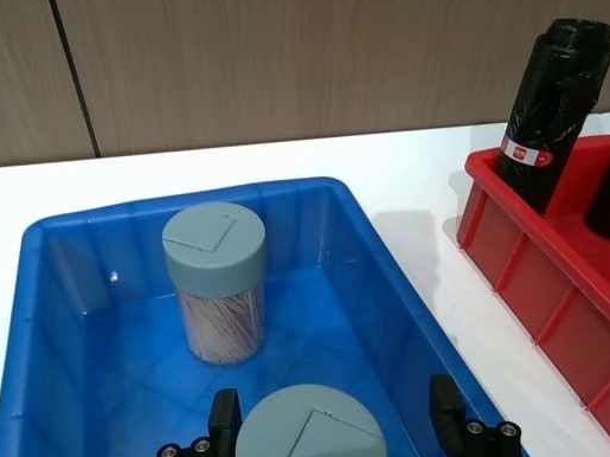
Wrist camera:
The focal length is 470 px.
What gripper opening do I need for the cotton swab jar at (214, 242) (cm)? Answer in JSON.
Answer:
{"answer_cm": 4.1}
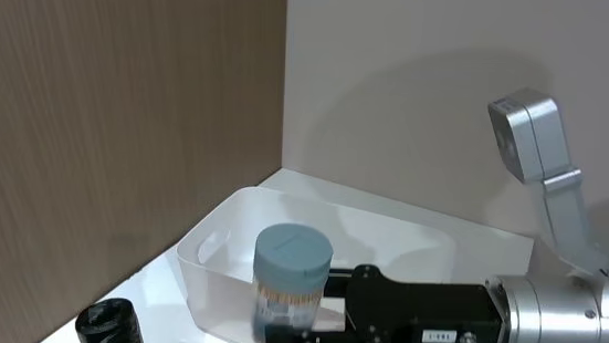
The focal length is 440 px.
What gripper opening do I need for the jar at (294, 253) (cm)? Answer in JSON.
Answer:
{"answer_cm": 4.5}
